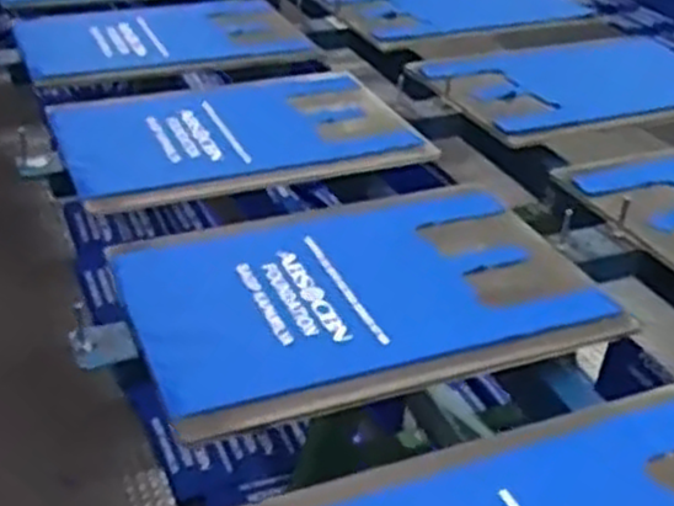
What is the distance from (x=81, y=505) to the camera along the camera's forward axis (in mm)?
1935

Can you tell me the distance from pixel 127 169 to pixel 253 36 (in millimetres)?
710

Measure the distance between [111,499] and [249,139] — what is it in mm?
866

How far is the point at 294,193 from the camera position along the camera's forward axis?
152.2 centimetres

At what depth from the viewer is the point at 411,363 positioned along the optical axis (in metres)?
1.12

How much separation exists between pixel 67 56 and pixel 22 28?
0.29m

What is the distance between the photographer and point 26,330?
2.19 m

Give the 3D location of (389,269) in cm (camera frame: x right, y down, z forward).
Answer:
(7.0, 2.1, 126.2)

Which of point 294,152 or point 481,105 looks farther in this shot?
point 481,105

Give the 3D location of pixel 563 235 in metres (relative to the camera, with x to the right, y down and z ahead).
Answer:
(0.333, -0.026, 1.377)

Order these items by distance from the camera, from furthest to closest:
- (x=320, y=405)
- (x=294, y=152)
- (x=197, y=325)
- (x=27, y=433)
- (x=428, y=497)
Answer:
(x=27, y=433)
(x=294, y=152)
(x=197, y=325)
(x=320, y=405)
(x=428, y=497)

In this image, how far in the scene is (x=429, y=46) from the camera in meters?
2.04

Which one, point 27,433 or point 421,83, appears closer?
point 421,83

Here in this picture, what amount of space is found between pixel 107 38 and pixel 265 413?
1.20 m

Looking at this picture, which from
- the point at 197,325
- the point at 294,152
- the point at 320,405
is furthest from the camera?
the point at 294,152

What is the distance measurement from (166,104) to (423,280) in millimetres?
728

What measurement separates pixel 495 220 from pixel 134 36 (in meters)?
0.98

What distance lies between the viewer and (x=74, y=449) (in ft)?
6.56

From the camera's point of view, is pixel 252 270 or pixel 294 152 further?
pixel 294 152

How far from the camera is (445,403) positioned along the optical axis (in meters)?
1.93

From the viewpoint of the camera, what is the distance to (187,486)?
77.51 inches

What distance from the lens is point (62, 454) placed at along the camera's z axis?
199.9cm

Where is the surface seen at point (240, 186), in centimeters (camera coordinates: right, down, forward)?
(-15.6, -10.8, 148.9)
